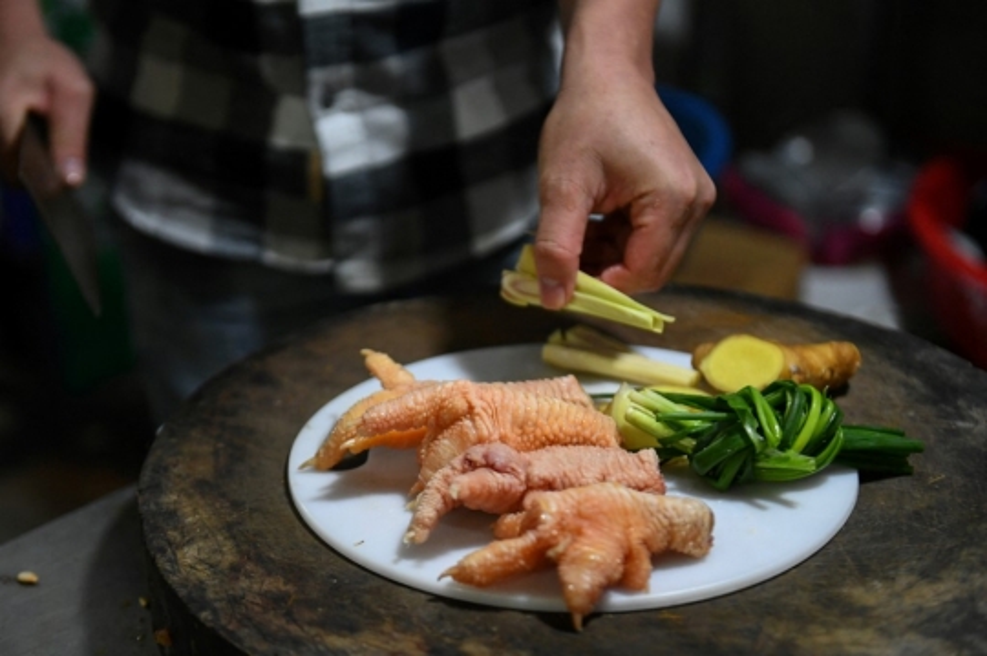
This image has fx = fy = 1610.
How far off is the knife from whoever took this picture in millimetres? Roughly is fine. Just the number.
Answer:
948
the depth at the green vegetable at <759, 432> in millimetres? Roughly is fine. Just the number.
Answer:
767
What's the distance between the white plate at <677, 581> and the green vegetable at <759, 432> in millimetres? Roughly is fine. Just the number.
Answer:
93
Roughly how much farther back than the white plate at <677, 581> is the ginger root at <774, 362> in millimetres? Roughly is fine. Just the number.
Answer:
126
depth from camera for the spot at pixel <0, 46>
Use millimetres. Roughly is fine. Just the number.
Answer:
994
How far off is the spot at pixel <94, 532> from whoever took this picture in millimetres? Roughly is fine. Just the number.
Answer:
849
